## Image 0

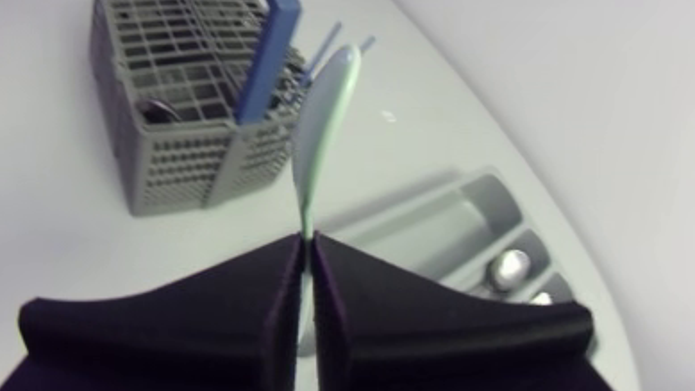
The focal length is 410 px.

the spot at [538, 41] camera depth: 608 millimeters
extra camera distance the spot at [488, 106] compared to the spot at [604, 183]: 126 millimeters
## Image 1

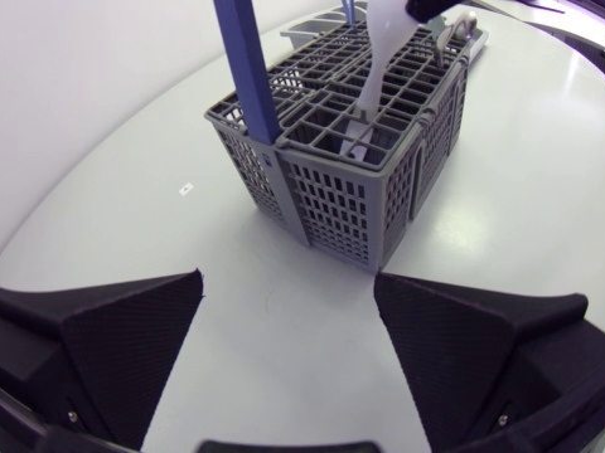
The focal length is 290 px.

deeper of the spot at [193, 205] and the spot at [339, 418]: The spot at [193, 205]
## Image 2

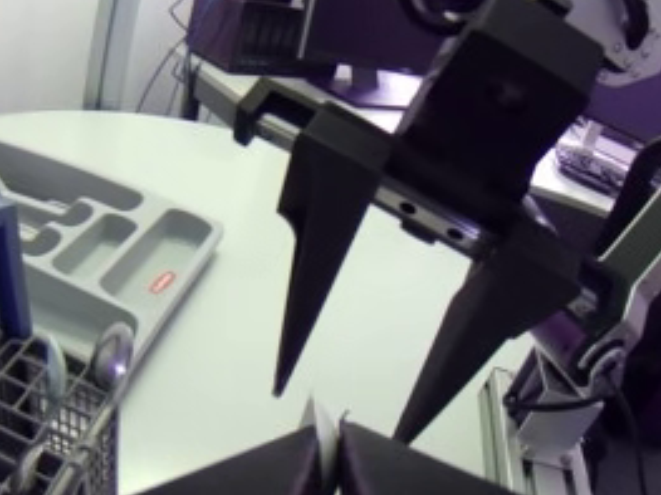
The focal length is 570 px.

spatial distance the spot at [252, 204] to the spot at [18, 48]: 642 millimeters
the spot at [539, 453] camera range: 424 millimeters
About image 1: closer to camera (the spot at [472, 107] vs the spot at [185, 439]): The spot at [185, 439]
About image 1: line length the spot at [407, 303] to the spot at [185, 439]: 211 millimeters
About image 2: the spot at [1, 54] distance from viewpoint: 914 millimeters
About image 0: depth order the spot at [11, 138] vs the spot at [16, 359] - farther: The spot at [11, 138]
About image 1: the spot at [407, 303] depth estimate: 87 millimeters
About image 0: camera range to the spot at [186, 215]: 331 millimeters
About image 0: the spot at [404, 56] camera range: 669 millimeters
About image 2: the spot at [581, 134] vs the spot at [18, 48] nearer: The spot at [18, 48]
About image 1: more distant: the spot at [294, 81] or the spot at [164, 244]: The spot at [164, 244]
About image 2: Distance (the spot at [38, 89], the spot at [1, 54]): 171 millimeters
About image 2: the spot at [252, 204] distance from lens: 777 millimeters
